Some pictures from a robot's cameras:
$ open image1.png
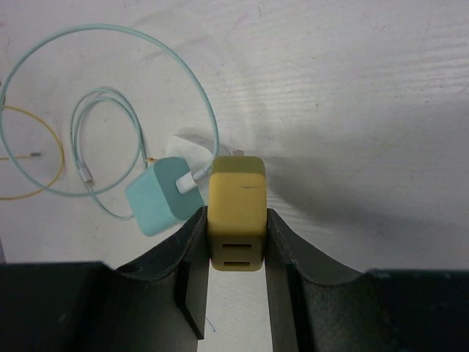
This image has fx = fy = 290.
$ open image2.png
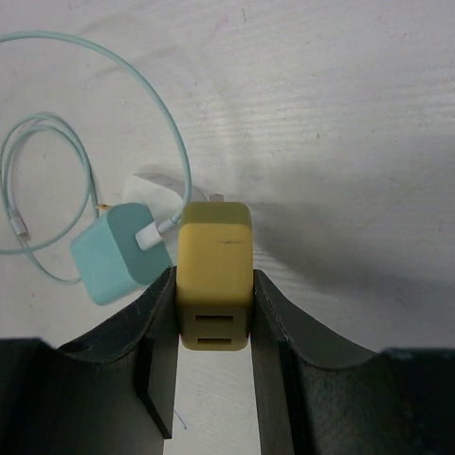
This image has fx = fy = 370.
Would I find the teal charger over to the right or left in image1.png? Left.
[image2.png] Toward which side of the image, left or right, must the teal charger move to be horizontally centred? Right.
